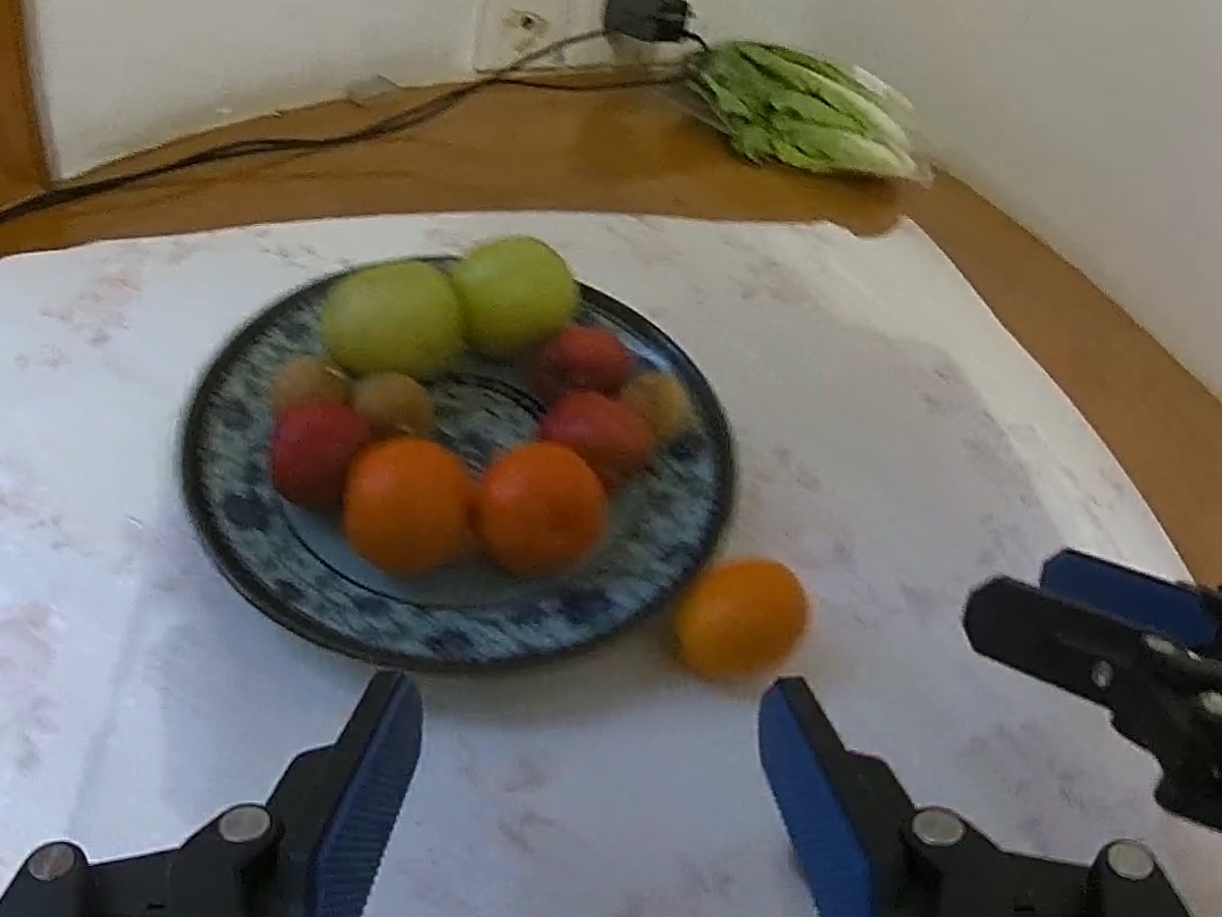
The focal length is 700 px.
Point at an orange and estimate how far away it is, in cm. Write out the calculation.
Location: (743, 616)
Opposite edges: (730, 561), (752, 673)
Size in the image = sqrt((752 - 730)**2 + (673 - 561)**2) = 114 px
Physical size ~ 3.0 cm
Distance = focal length * physical size / size in the image = 700 * 3.0 / 114 = 18.4 cm
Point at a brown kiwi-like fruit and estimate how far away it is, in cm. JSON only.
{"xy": [396, 406], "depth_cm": 19.7}
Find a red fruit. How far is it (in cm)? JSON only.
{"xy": [315, 442], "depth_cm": 17.3}
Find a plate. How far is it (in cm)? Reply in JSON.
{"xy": [466, 616], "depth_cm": 18.1}
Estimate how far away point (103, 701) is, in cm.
14.6
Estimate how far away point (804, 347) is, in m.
0.301
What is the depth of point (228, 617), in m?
0.171
